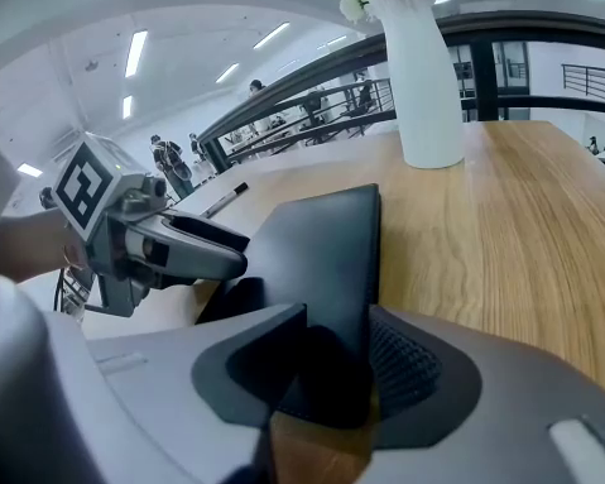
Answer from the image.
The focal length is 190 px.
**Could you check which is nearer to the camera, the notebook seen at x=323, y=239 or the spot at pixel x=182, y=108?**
The notebook seen at x=323, y=239

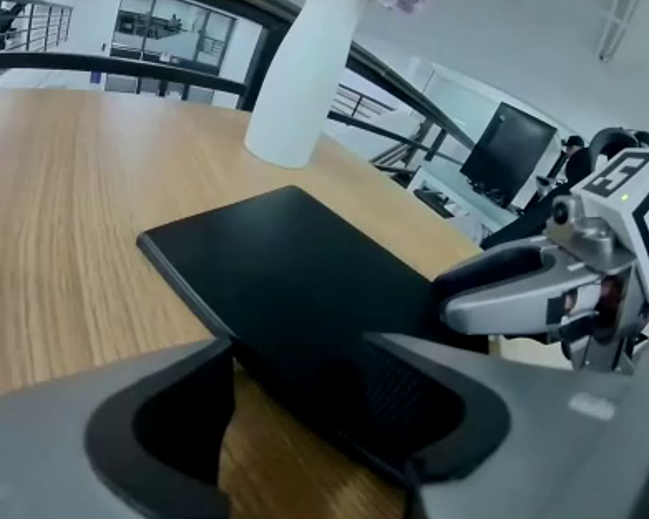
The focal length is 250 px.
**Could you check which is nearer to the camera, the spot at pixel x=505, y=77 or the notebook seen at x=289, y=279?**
The notebook seen at x=289, y=279

